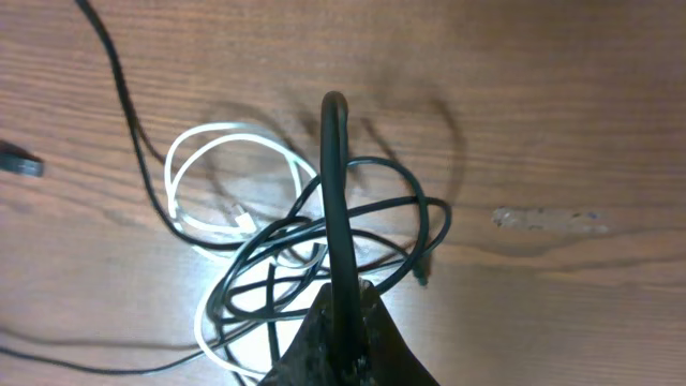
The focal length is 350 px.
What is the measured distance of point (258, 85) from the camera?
246 millimetres

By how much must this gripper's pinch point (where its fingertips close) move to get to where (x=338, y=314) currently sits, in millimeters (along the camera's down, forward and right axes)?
(-9, -21, 0)

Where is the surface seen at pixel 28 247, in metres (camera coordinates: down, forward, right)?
(0.048, 0.299, -0.270)

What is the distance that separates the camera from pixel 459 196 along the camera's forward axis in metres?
0.253

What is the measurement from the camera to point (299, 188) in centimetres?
26.1

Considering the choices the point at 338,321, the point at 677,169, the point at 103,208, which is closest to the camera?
the point at 338,321

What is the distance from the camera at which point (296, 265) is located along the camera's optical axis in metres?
0.273

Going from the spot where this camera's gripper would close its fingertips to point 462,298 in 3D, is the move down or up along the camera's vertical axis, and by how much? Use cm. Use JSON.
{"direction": "down", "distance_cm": 5.0}

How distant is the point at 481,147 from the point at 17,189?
370 millimetres

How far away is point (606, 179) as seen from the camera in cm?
24.1

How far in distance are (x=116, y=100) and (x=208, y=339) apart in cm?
21.0

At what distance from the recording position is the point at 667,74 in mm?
221

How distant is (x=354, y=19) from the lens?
0.229 meters

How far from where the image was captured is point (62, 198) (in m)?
0.284

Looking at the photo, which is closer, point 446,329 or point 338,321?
point 338,321

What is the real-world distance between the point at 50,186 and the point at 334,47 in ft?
0.837

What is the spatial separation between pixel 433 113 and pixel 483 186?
2.53 inches

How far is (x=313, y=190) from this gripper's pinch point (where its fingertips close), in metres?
0.170

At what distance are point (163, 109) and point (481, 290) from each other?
0.278 metres

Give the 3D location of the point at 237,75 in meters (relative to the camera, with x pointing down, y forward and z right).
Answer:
(-0.082, 0.245, -0.072)

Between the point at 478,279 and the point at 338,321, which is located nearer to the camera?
the point at 338,321

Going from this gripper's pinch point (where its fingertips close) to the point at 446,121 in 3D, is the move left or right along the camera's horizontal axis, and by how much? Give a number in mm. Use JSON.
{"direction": "right", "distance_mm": 74}

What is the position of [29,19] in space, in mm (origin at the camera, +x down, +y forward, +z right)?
(-123, 249, -223)

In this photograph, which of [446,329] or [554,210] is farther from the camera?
[446,329]

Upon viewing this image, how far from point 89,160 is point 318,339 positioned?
289mm

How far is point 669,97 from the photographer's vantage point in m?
0.224

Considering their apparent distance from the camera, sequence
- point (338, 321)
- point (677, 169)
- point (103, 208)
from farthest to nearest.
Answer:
1. point (103, 208)
2. point (677, 169)
3. point (338, 321)
